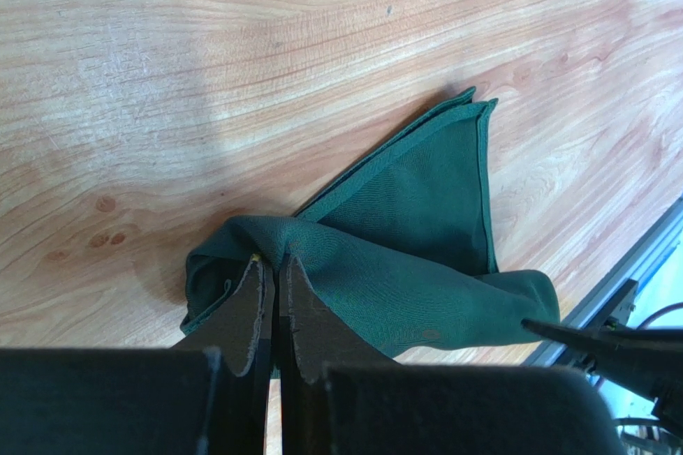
Prompt: how much distance between gripper fingers and the green cloth near <389, 236>
(Unit: mm) Answer in JSON.
Response: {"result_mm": 80}

